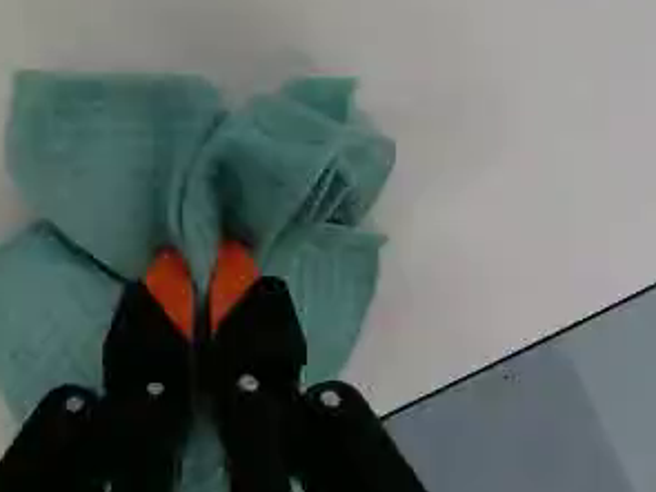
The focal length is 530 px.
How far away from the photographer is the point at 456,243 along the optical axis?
0.264 meters

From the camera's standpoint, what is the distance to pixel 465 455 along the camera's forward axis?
1153 mm

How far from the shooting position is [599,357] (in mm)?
1177

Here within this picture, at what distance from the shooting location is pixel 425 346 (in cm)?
26.6

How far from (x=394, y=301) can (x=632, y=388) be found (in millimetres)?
1103

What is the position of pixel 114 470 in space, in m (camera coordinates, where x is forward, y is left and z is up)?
(0.108, 0.043, -0.046)

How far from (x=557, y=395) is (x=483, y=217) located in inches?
39.80

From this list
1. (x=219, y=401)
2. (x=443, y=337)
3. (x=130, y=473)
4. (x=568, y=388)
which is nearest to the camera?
(x=130, y=473)

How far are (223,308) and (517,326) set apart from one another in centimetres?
17.3

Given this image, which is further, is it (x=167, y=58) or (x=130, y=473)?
(x=167, y=58)

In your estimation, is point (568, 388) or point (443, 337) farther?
point (568, 388)

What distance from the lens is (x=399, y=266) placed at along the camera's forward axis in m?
0.259

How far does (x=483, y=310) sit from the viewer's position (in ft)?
0.884

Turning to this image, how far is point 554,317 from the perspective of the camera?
0.276 meters

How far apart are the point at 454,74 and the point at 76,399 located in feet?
0.685

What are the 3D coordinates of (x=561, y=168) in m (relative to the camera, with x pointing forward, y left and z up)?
(0.268, -0.102, 0.037)

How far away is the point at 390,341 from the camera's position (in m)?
0.262
